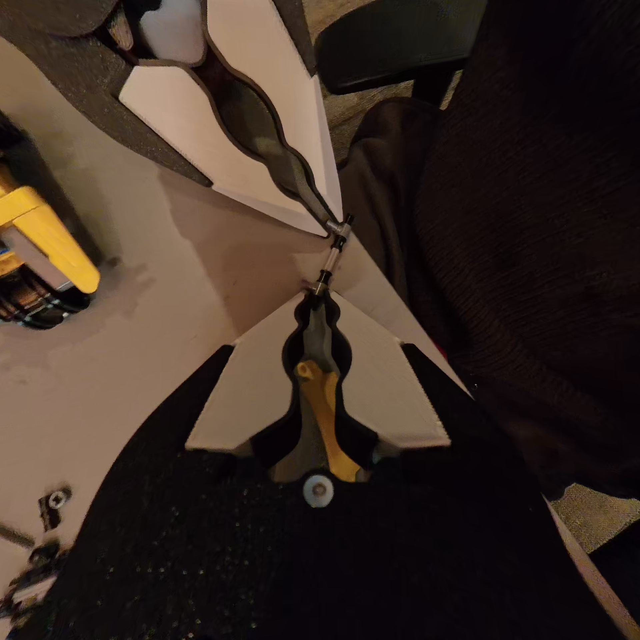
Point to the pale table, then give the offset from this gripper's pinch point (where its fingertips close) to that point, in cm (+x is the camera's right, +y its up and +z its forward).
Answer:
[138,346], offset (-10.0, -2.9, -0.5)

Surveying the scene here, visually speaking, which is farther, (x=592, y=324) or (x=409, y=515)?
(x=592, y=324)

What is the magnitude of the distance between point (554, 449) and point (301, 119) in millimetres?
317

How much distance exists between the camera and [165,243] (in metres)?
0.157

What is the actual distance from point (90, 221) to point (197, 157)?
9.3 cm

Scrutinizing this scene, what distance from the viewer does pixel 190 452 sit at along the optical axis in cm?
6.2

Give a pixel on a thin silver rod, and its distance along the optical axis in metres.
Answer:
(330,258), 0.157 metres

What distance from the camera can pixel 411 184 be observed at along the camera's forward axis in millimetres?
255

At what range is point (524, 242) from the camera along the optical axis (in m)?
0.179

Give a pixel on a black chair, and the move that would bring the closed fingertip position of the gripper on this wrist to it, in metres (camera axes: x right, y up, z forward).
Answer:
[398, 41], offset (0.083, 0.281, 0.133)

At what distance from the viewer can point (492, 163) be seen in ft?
0.604

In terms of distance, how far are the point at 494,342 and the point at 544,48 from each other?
0.583 feet

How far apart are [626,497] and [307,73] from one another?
45.9 centimetres

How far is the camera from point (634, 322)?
6.22 inches

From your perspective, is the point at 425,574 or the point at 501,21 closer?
the point at 425,574

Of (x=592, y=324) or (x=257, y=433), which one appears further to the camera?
(x=592, y=324)

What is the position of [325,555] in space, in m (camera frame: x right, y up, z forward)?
(0.001, -0.038, 0.044)

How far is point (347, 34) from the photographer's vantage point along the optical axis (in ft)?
0.932

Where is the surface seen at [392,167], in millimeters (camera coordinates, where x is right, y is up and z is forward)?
(71, 151, 266)

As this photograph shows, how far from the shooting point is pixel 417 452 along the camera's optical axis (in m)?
0.063
